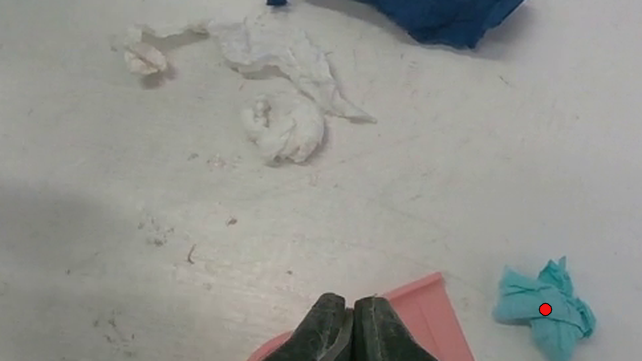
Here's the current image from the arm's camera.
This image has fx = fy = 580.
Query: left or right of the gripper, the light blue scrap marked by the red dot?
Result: Right.
